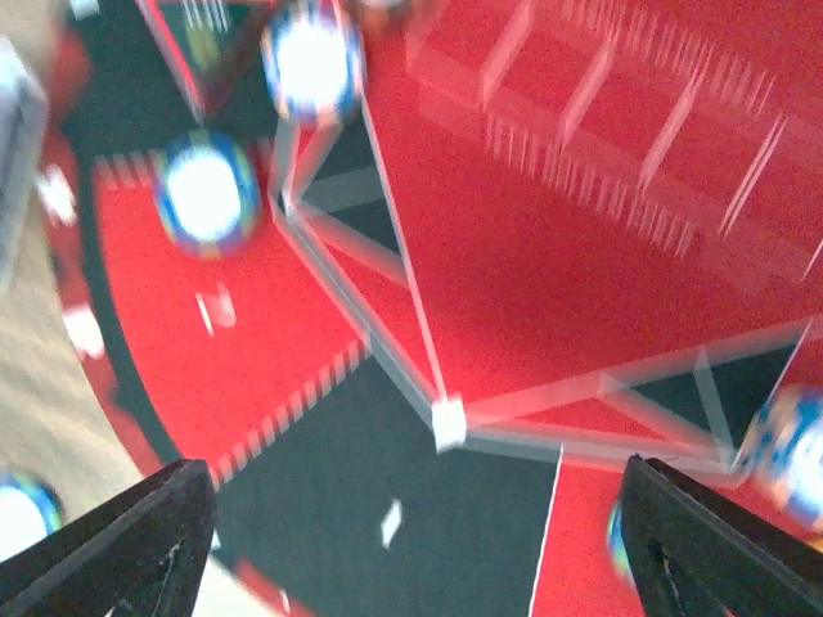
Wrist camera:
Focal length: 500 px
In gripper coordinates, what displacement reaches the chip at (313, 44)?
left: 4.1 cm, up: 8.3 cm and forward: 15.0 cm
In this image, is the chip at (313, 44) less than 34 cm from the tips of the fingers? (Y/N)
Y
